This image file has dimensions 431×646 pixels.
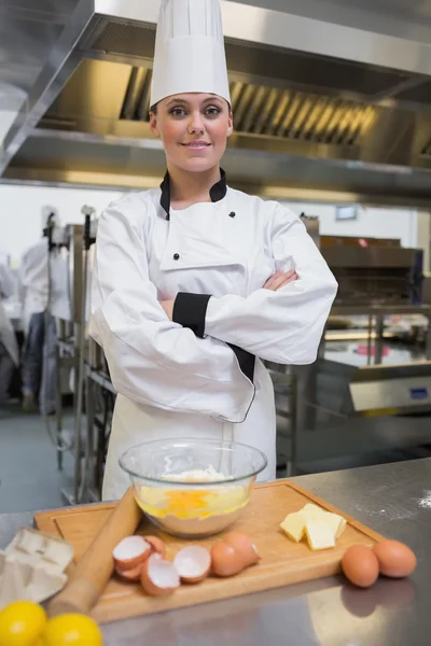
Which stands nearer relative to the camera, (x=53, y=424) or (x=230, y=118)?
(x=230, y=118)

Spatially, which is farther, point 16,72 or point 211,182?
point 16,72

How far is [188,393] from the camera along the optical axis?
121 centimetres

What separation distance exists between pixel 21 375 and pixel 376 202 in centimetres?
336

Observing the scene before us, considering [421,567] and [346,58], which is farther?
[346,58]

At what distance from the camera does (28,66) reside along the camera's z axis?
3129 mm

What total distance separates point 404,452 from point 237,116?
2.02 m

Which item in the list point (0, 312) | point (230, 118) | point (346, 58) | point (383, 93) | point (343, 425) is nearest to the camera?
point (230, 118)

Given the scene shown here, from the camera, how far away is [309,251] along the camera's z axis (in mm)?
1320

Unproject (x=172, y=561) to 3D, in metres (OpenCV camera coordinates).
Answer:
(-0.05, 0.30, 0.76)

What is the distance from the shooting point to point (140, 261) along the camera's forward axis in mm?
1284

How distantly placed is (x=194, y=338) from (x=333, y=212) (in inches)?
258

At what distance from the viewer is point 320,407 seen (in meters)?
2.80

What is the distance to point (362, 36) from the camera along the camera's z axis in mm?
1855

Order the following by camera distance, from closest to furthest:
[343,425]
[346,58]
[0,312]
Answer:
1. [346,58]
2. [343,425]
3. [0,312]

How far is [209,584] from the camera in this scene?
731mm

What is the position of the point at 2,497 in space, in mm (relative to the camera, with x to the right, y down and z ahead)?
(-1108, 911, 3162)

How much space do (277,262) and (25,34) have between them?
6.67 ft

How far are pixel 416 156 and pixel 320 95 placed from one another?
42.3 inches

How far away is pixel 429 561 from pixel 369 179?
3.62 meters

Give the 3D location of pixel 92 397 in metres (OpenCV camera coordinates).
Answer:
(-0.59, 0.36, 2.89)

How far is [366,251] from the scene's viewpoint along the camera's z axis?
3.03m

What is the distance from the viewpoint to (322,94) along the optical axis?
2.43 metres
